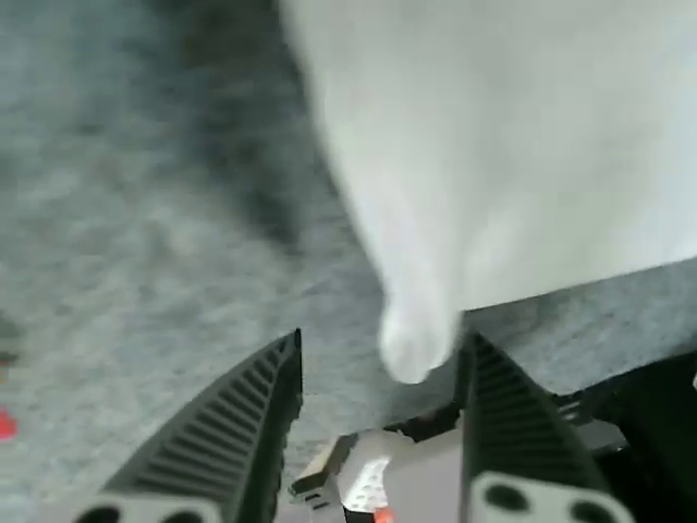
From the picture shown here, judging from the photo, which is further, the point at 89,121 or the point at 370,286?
the point at 370,286

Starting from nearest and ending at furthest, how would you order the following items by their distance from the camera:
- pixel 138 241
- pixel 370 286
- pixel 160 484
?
pixel 160 484 < pixel 138 241 < pixel 370 286

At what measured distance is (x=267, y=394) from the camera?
10.2 cm

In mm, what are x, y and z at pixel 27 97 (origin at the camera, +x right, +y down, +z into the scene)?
(-61, -31, 94)

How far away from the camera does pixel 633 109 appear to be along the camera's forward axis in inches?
5.02

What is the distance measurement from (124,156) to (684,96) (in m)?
0.139

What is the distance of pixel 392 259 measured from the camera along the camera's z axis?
0.465 ft

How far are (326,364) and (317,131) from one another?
9.0cm

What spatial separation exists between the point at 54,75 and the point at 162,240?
0.044m

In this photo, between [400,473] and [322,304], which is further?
[400,473]

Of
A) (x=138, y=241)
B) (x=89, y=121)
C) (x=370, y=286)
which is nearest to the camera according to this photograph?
(x=89, y=121)

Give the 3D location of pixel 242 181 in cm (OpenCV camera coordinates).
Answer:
(-2.5, -1.9, 11.6)

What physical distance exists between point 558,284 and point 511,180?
2.36 inches

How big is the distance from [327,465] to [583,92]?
204mm

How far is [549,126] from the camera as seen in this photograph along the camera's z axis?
125 mm

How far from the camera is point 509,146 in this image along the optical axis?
126mm

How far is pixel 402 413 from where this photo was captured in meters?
0.207

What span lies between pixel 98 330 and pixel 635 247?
175 mm

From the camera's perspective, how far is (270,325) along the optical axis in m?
0.153

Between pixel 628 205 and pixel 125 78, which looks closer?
pixel 125 78

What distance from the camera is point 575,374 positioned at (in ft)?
0.765

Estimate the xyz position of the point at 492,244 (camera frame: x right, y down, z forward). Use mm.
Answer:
(44, -5, 149)

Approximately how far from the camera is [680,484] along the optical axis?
0.223 m
